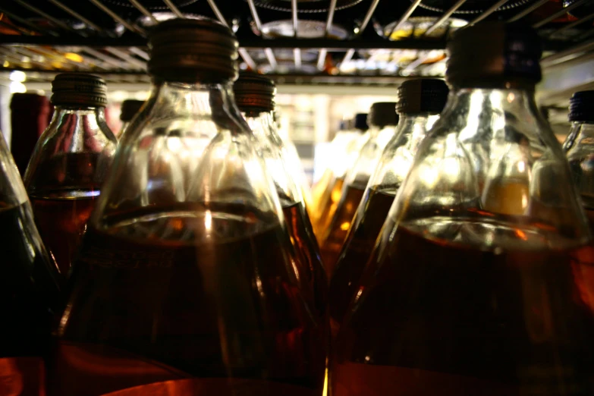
Work out how far the black bottle cap at x=193, y=51 is from the camera's viewpoint. Use a full sentence. Answer: The scene depth at the black bottle cap at x=193, y=51 is 7 inches.
Work out how far the glass bottle at x=385, y=187 is from the camera's viewpoint. Use a full sentence. Answer: The scene depth at the glass bottle at x=385, y=187 is 11 inches.
Work out how far the surface at x=484, y=97 is from the camera's viewpoint. Use a full sentence. Answer: The scene depth at the surface at x=484, y=97 is 8 inches.
Work out how far the surface at x=520, y=177 is from the camera's viewpoint. Use a full sentence. Answer: The scene depth at the surface at x=520, y=177 is 8 inches.
Work out how far the surface at x=353, y=332 is from the camera's viewpoint. Use a full sentence. Answer: The scene depth at the surface at x=353, y=332 is 8 inches.
Work out how far the surface at x=385, y=264 is from the camera's viewpoint. Use a full sentence. Answer: The scene depth at the surface at x=385, y=264 is 8 inches.
